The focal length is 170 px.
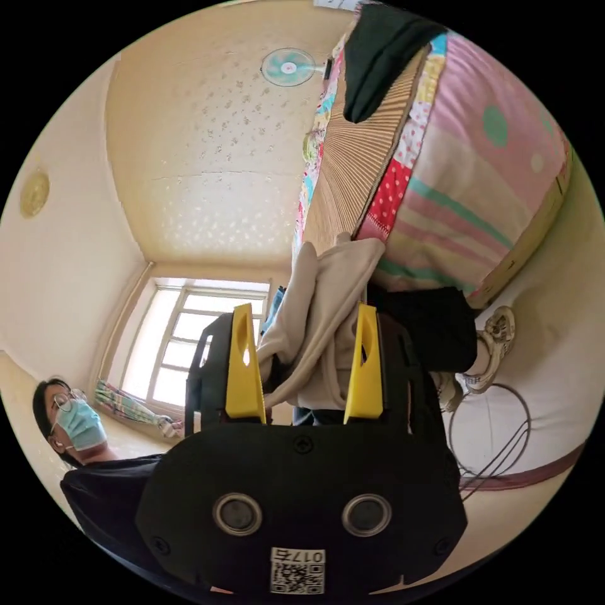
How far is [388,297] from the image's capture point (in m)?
0.390

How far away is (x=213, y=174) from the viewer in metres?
1.725

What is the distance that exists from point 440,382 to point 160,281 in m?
4.089

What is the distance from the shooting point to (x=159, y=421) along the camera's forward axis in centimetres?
138.8

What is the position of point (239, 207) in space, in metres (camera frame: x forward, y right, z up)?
(2.165, -0.880, 1.453)

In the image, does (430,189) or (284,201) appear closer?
(430,189)

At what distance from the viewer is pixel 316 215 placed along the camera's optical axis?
1.030 meters

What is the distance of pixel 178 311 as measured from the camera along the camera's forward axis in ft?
8.789

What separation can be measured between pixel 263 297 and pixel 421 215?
9.550 feet

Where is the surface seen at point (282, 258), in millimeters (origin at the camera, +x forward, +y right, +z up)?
(2947, -329, 875)

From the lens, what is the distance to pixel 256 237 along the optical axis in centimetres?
258.7

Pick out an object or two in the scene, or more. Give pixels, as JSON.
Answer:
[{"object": "bed", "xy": [479, 189]}]

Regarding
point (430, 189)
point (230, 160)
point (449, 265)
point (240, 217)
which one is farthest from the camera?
point (240, 217)

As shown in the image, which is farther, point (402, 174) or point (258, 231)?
point (258, 231)

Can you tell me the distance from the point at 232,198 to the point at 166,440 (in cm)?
322.0

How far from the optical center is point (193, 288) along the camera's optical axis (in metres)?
2.961

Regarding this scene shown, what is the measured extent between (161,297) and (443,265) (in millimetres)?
3947

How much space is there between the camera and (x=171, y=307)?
2.715 m
